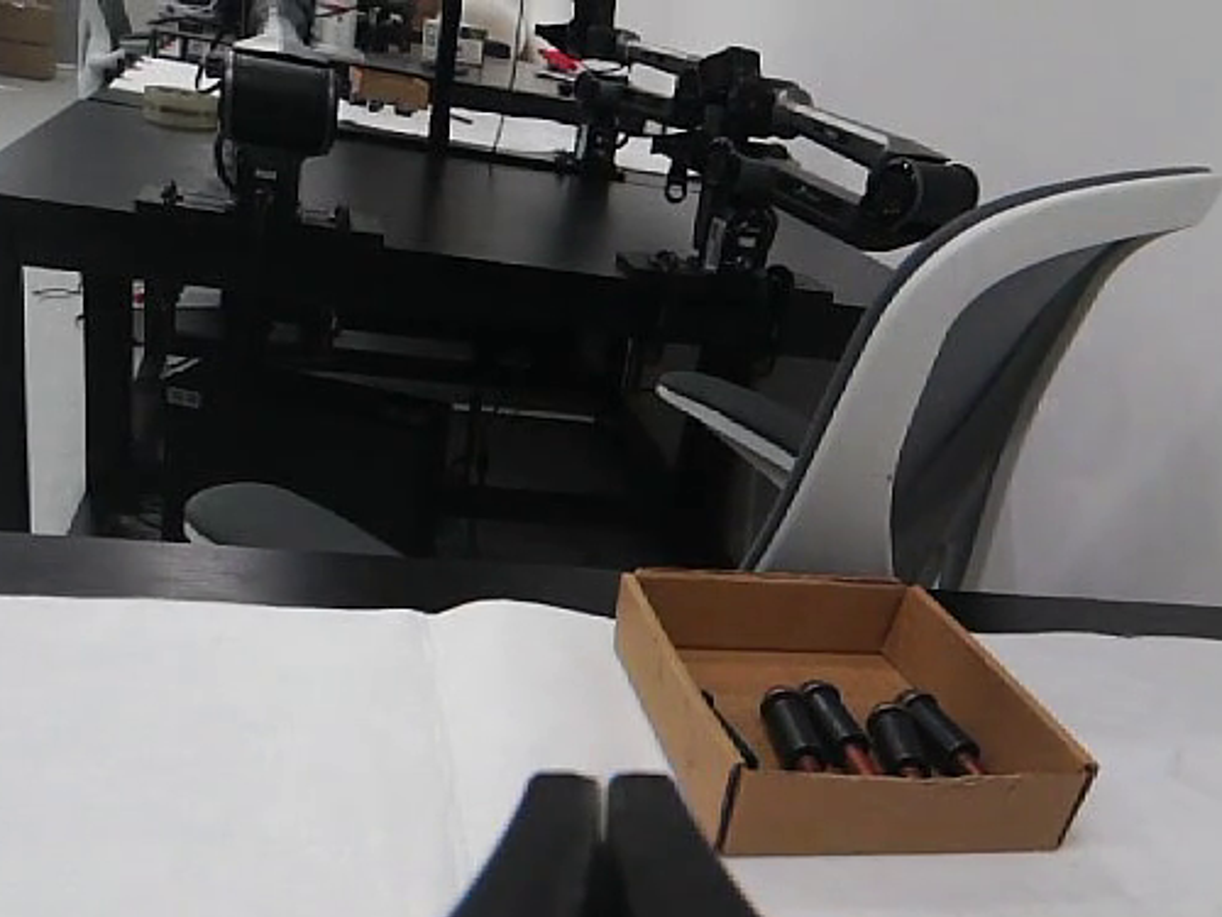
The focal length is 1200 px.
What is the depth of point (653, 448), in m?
2.595
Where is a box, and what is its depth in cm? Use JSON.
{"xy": [731, 637], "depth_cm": 58.6}
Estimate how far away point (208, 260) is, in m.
1.211
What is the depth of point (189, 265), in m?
1.210
